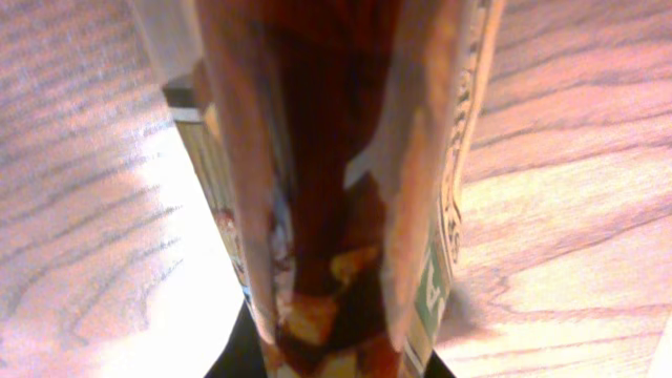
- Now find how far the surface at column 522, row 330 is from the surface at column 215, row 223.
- 0.139 m
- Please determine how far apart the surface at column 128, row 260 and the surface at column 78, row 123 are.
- 0.049 m
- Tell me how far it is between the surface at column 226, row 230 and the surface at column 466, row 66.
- 0.085 m
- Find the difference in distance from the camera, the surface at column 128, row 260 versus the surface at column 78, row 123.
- 0.026 m
